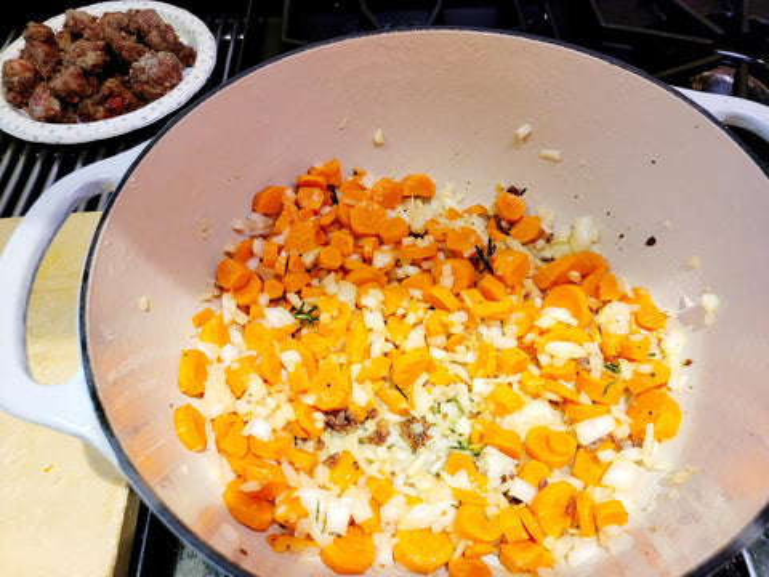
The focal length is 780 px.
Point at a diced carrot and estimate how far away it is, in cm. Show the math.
Location: (567, 268)
Opposite edges: (534, 279), (604, 260)
Size in the image = √((604 − 534)² + (279 − 260)²) = 73 px
Actual size ≈ 3.0 cm
Depth = focal length × actual size ÷ size in the image = 780 × 3.0 ÷ 73 = 32.1 cm
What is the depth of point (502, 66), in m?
0.312
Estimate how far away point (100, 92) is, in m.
0.394
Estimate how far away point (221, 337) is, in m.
0.303
